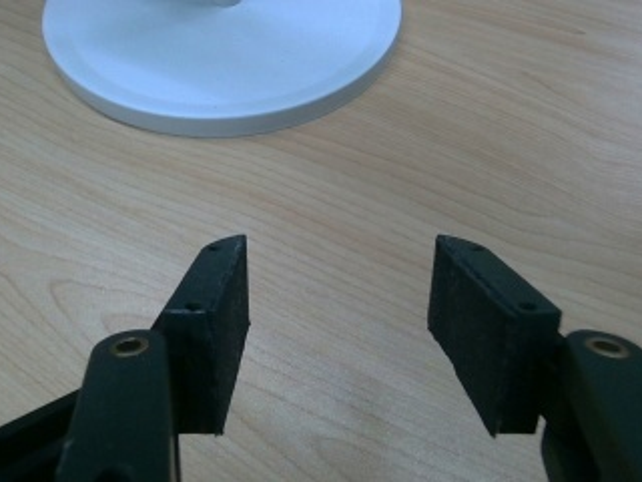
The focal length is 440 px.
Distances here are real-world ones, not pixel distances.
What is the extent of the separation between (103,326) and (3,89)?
0.156 m

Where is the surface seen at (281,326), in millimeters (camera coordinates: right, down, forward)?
(-15, 32, 164)

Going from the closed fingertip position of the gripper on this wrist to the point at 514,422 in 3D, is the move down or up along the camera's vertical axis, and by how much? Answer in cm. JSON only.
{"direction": "down", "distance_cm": 2.5}

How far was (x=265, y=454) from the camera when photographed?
14.1cm

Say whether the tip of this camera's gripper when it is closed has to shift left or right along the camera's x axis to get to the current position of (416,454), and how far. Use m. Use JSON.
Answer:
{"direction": "right", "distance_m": 0.027}

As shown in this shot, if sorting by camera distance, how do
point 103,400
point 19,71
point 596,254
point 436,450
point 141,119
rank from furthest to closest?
1. point 19,71
2. point 141,119
3. point 596,254
4. point 436,450
5. point 103,400

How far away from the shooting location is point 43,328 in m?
0.158

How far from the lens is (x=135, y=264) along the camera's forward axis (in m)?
0.174

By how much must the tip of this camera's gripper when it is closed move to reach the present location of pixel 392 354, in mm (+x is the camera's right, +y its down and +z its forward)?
(22, 35, 48)

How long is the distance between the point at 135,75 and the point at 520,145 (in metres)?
0.198

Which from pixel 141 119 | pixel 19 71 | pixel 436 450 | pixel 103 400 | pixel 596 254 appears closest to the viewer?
pixel 103 400

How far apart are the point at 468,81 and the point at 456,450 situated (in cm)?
18.9

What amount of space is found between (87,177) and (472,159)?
0.596 feet

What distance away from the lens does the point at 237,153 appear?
208 mm

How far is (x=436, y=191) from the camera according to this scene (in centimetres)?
20.2

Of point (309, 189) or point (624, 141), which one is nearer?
point (309, 189)

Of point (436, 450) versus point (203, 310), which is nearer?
point (203, 310)

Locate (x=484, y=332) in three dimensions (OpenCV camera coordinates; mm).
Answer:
(30, 17, 81)

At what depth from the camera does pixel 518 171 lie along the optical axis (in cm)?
21.1

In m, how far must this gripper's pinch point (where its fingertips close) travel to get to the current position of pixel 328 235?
0.074

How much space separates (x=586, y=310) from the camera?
6.88 inches

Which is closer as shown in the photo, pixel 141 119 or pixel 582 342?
pixel 582 342

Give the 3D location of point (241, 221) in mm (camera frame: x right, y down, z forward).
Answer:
(-34, -8, 188)

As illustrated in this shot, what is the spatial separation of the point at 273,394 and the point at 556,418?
10.0 centimetres

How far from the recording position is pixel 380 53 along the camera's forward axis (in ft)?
0.773

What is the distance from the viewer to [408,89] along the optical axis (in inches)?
9.36

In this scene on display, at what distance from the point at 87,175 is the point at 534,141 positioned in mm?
217
